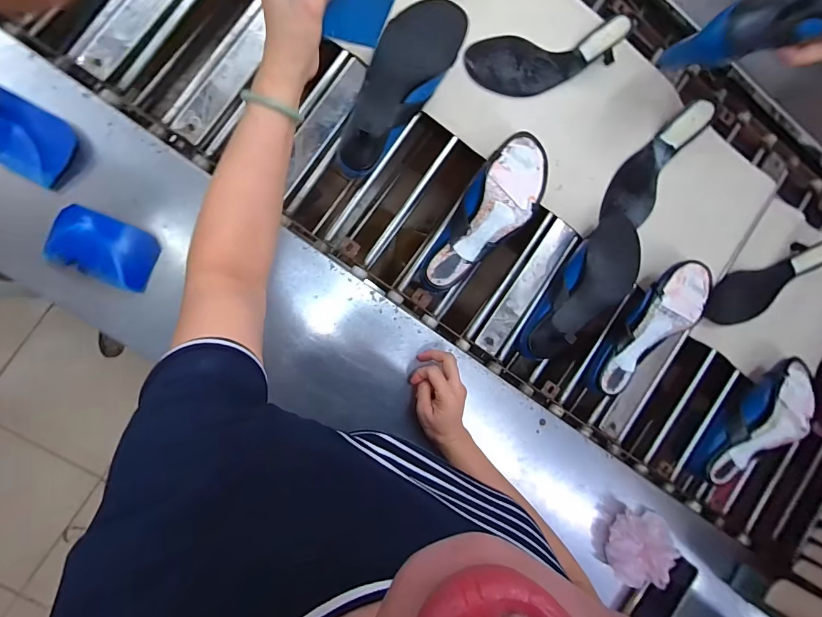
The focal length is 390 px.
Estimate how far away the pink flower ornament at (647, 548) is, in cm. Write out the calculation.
Opposite edges: (642, 511), (642, 588)
Actual size ≈ 12.4 cm
Size in the image = 588 − 511 = 77 px
Distance from the camera = focal length × actual size / size in the image = 390 × 12.4 / 77 = 62.8 cm
